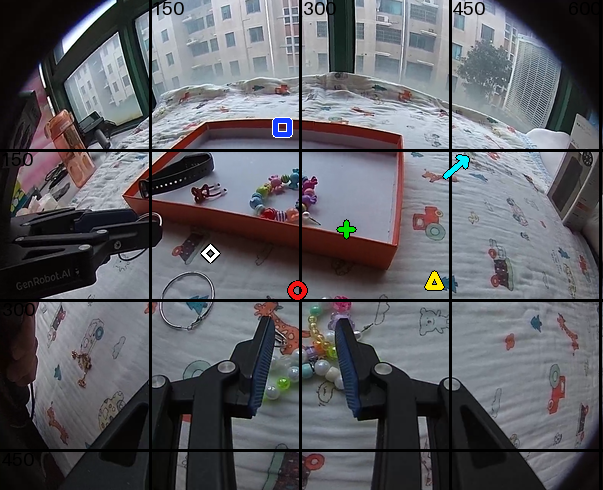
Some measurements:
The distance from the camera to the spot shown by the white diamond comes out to 191 mm.
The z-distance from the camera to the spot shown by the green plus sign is 196 mm.
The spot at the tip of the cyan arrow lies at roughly 276 mm from the camera.
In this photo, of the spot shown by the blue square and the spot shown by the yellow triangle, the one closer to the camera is the spot shown by the yellow triangle.
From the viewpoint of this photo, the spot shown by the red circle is 164 mm away.
